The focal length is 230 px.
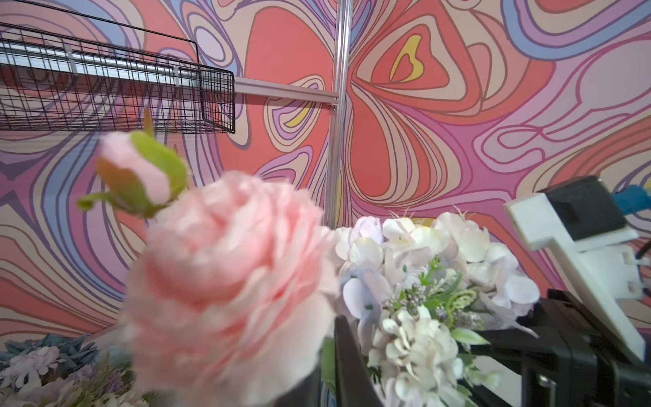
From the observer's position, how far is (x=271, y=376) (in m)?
0.065

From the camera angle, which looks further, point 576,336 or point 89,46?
point 89,46

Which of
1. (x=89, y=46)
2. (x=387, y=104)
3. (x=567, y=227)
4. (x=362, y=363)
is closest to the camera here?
(x=362, y=363)

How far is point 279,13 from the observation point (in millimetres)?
566

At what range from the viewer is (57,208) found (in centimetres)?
39.2

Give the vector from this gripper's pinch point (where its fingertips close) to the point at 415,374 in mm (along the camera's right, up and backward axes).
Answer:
(47, -34, -25)

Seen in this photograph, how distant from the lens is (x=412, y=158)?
613 mm

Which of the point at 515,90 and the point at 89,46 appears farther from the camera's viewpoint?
the point at 515,90

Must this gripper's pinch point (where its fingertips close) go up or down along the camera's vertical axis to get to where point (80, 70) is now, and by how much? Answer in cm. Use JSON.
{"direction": "up", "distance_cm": 23.2}

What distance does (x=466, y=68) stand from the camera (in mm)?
488

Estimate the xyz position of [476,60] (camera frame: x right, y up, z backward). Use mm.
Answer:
(310, 271, -472)

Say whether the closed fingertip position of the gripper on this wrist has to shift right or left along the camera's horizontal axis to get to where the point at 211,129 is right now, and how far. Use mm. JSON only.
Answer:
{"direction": "left", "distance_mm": 246}

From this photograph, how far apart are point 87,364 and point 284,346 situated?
40.5cm

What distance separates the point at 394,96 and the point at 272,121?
1.120 ft

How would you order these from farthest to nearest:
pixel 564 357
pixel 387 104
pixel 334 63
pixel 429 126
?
pixel 334 63 > pixel 387 104 > pixel 429 126 > pixel 564 357

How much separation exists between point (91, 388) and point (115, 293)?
29.8 cm

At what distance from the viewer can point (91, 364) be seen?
0.974 feet

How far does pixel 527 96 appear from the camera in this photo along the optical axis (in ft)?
1.405

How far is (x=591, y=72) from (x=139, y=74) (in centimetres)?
75.0

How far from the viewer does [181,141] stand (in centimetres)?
49.6

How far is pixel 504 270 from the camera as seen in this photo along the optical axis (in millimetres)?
140

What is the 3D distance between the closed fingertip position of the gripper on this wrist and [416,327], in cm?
6.1

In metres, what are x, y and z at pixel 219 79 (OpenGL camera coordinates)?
(-0.227, 0.237, -0.478)

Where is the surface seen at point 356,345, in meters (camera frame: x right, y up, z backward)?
(0.009, -0.045, -0.076)

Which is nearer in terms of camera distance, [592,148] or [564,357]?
[564,357]

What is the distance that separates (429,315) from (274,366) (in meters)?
0.099

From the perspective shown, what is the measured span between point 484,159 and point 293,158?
50.0cm
